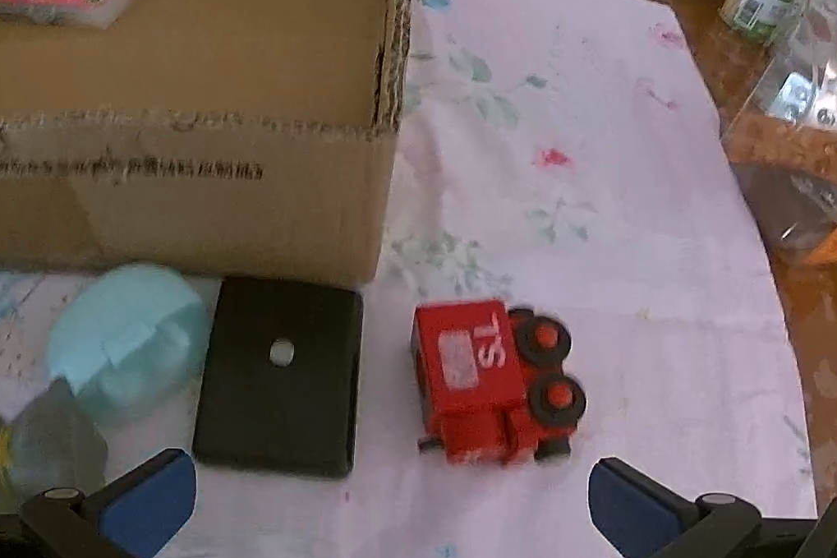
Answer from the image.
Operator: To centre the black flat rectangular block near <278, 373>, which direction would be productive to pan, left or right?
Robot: left
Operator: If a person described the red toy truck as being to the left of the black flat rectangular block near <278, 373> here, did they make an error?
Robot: yes
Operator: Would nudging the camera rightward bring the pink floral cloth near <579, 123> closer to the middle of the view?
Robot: yes
